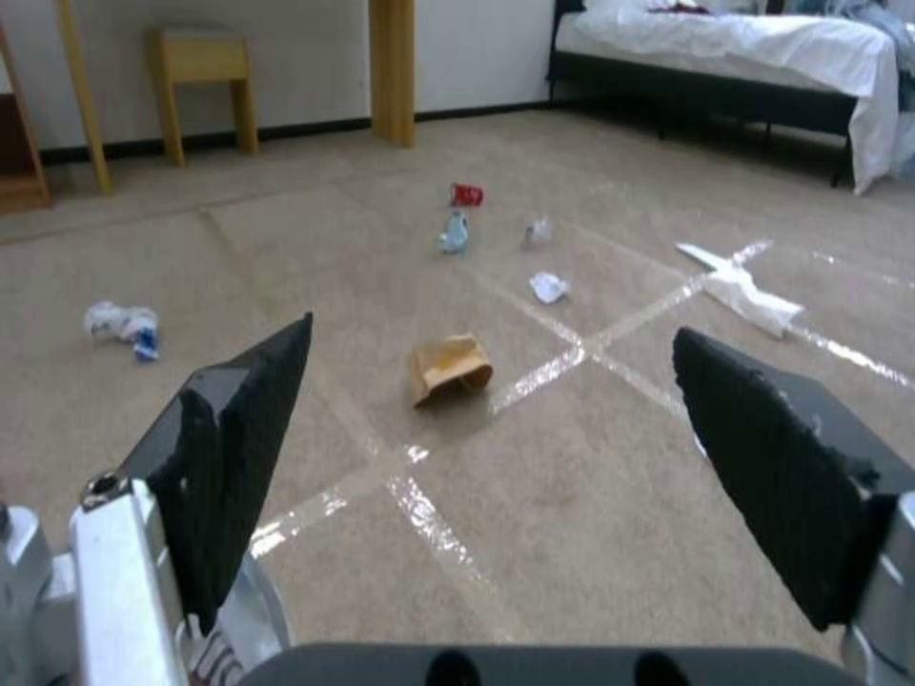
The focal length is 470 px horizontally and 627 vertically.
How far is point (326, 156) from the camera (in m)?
2.220
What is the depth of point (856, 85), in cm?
219.1
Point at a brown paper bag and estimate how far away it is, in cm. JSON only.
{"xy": [453, 360], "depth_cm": 89.8}
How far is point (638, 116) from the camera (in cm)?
355.4
